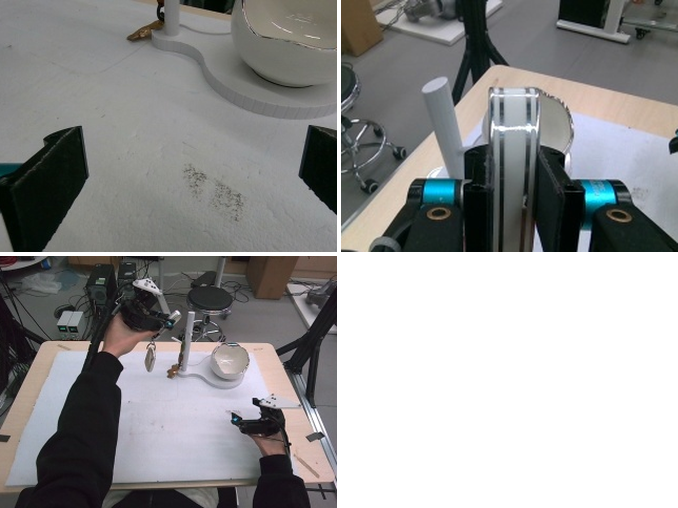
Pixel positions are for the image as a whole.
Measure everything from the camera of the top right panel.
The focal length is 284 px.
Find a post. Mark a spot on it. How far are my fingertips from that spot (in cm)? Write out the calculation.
Where the fingertips would meet: at (508, 174), depth ~ 11.4 cm
Post: at (443, 122), depth ~ 21.3 cm
Forward = object depth - fingertip depth = 21.3 - 11.4 = 9.9 cm
Right of the fingertips ~ -4.1 cm
Down from the fingertips ~ -3.2 cm
Straight-line distance = sqrt(forward**2 + right**2 + down**2) = sqrt(9.9**2 + (-4.1)**2 + (-3.2)**2) = 11.2 cm
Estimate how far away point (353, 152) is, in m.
1.217
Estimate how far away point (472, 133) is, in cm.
54.5
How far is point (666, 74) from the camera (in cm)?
156.8
